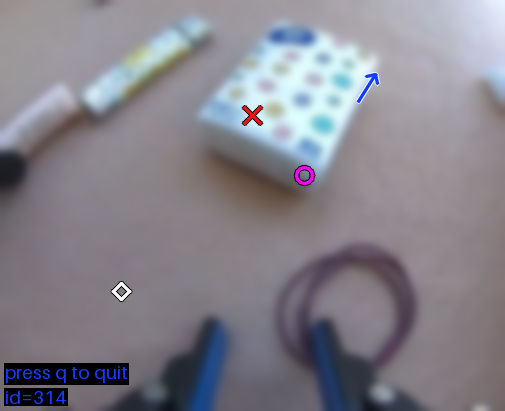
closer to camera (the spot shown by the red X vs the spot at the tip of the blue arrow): the spot shown by the red X
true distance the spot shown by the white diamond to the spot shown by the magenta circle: 9 cm
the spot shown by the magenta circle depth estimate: 12 cm
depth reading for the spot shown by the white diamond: 13 cm
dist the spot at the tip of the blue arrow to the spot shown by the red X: 9 cm
